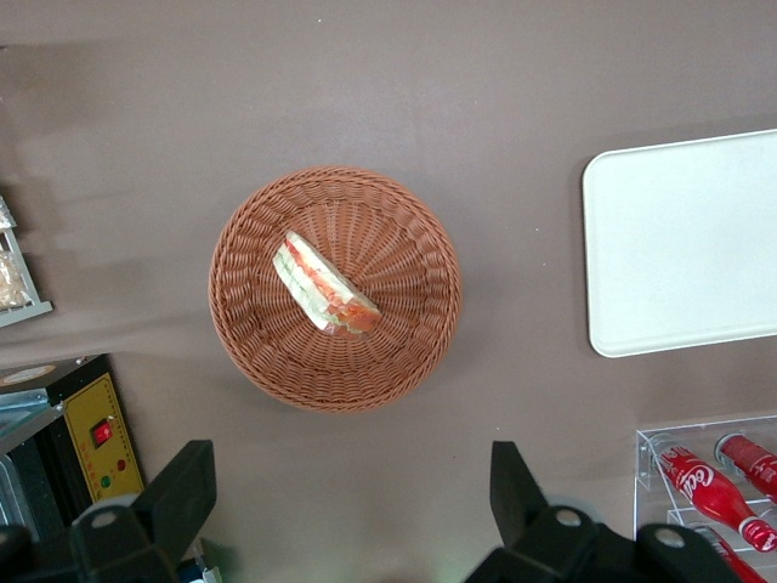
Q: How far does the sandwich sit from the gripper fingertips? Give it in meters. No need to be exact. Digits only.
A: 0.34
